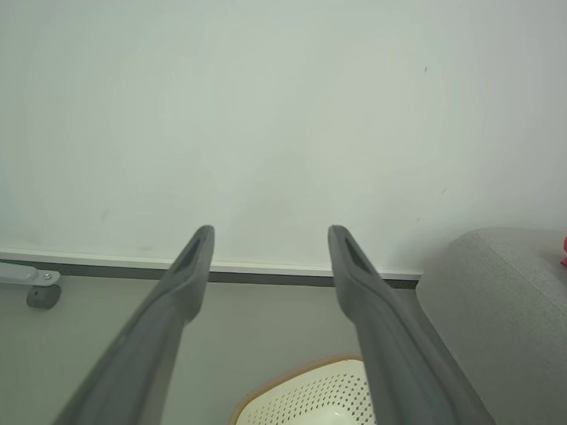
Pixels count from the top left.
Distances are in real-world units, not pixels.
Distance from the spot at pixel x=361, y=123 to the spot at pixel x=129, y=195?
about 51.0 centimetres
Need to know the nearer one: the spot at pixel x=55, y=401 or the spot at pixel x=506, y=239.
the spot at pixel x=55, y=401
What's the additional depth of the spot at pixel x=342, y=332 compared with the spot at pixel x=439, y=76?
about 13.2 centimetres
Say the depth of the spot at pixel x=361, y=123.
about 60.5 centimetres
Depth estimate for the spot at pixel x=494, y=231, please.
about 63.4 centimetres
